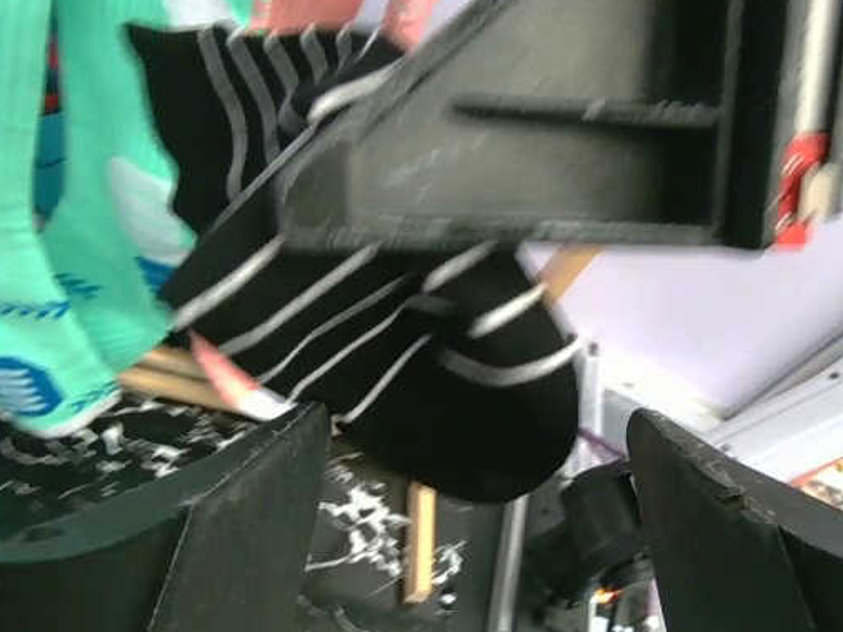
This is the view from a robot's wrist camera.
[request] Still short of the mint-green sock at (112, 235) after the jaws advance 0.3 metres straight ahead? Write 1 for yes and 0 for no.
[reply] 0
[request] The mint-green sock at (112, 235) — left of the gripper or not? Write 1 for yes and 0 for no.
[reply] 1
